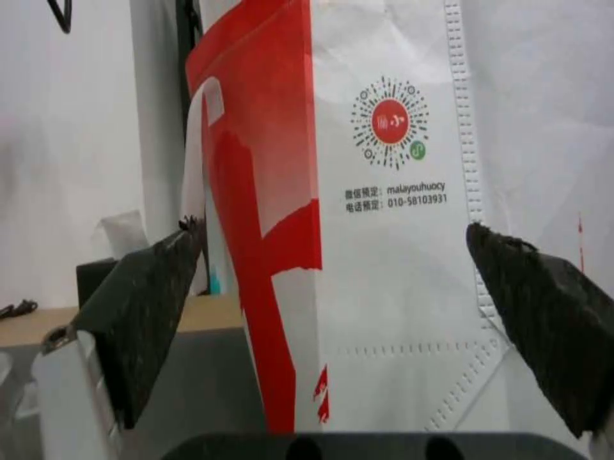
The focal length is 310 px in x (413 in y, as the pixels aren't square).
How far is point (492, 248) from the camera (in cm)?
10.4
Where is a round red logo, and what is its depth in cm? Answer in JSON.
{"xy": [391, 122], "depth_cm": 19.1}
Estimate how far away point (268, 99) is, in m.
0.205
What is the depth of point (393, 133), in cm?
19.0
